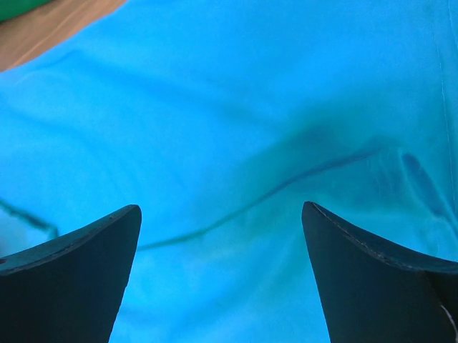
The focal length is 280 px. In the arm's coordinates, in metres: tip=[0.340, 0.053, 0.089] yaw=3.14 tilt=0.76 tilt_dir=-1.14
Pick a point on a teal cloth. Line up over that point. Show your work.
Teal cloth: at (215, 114)
Spot straight below the gripper: (255, 184)
Error right in the image ~ -0.028 m
Error up in the image ~ 0.050 m
Image right, in the arm's axes = (cos(yaw), sin(yaw)) = (cos(3.14), sin(3.14)) = (-1.000, 0.002)
Image up, in the arm's axes = (-sin(yaw), cos(yaw)) = (-0.002, -1.000)
Move = error right * image right + error up * image up = -0.028 * (-1.000, 0.002) + 0.050 * (-0.002, -1.000) = (0.028, -0.050) m
New position = tip + move = (0.340, 0.053) + (0.028, -0.050) = (0.368, 0.003) m
Distance to move = sqrt(0.028**2 + (-0.050)**2) = 0.057 m
Lined up to begin with (within 0.02 m)? 0.057 >= 0.02, so no
